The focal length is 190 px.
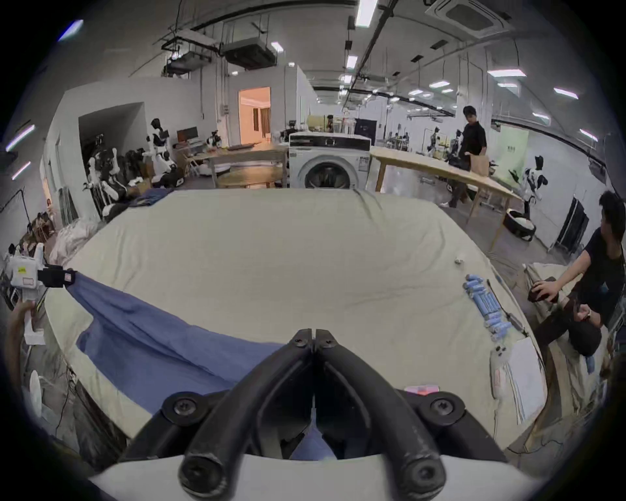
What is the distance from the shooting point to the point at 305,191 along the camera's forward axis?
91.9cm

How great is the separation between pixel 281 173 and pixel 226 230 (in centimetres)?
134.4

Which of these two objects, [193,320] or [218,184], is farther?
[218,184]

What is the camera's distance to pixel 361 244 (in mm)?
552

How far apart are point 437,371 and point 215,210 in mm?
931

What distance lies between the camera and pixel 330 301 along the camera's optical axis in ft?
1.26

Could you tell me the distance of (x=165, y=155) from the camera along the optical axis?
2576 mm

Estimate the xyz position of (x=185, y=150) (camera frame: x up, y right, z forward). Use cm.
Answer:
(242.8, -308.1, 337.3)

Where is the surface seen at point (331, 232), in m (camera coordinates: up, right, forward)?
(0.060, 0.060, 0.601)

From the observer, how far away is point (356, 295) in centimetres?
39.8

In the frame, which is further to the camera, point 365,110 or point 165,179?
point 365,110

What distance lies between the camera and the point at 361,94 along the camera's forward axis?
5299 millimetres

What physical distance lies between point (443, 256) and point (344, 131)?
1471 millimetres

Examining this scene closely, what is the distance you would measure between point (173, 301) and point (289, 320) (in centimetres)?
28.6

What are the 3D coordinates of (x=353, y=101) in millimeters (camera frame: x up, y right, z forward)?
(5782, 1565, 5550)

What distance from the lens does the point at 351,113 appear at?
5859 millimetres

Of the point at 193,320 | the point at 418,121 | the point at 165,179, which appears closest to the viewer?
the point at 193,320

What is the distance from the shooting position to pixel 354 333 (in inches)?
12.76

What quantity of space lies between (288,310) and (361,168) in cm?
121.3

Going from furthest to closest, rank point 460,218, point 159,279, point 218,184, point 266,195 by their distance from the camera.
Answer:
point 460,218, point 218,184, point 266,195, point 159,279

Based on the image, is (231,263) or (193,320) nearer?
(193,320)

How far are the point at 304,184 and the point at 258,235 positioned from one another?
0.94m

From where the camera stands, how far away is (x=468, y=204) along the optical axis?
2.78 meters
